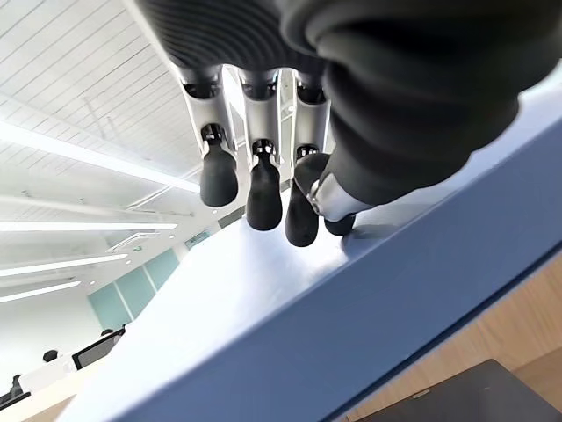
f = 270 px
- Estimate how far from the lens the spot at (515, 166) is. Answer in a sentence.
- From where the picture was taken, the spot at (515, 166) is about 3.9 in away.
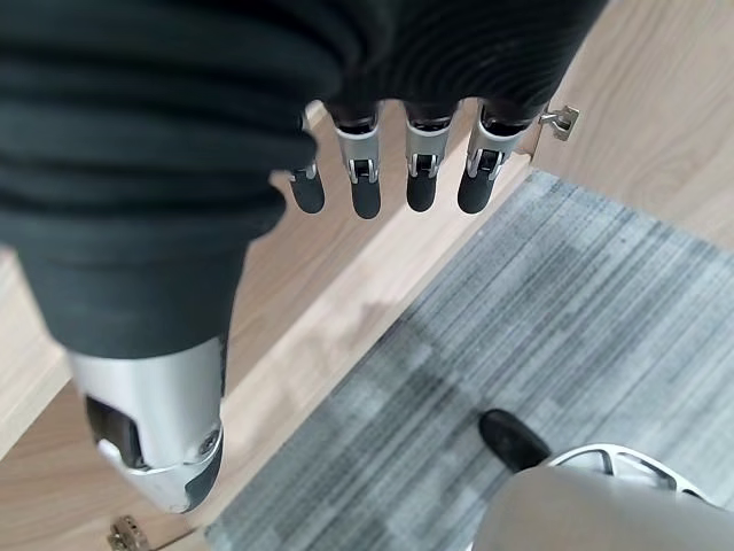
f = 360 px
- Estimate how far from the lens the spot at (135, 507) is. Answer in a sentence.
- From where the picture was taken, the spot at (135, 507) is about 19.9 in away.
